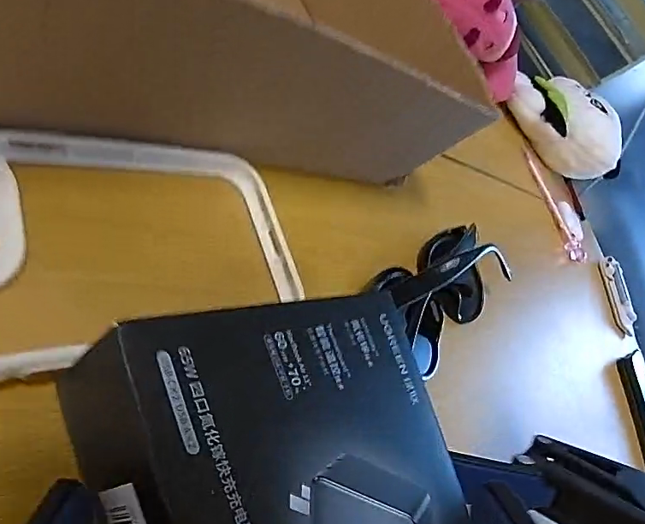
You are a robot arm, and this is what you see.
Compute the depth of the open brown cardboard container at (x=85, y=32) in camera coordinates. ~11.6 centimeters.
From the camera, how far is the black cardboard charger box at (x=282, y=503)? ~10.6 centimeters.
From the camera, how far is the spot at pixel (x=263, y=474)? ~10.6 centimeters.
Would the spot at pixel (x=432, y=244) be more than 50 centimeters from the camera in this shot? No.
I want to know how far the black cardboard charger box at (x=282, y=503) is from the open brown cardboard container at (x=85, y=32). ~12.4 centimeters.
Quick one: depth of the spot at pixel (x=354, y=163)? ~25.8 centimeters.
